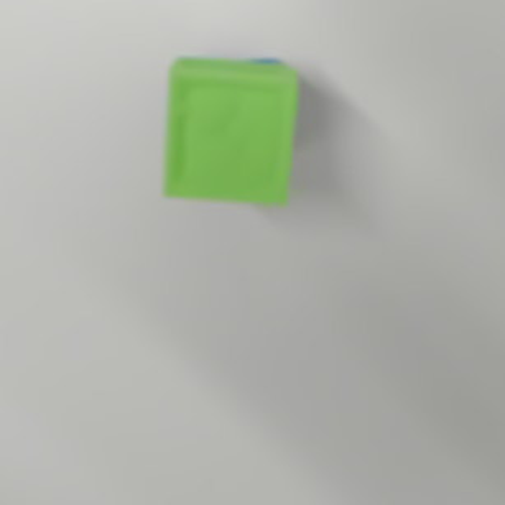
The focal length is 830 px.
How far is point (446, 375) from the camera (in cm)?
49.6
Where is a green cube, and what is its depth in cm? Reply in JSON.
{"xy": [231, 122], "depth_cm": 35.0}
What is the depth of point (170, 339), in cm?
49.0
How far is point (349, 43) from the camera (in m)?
0.443
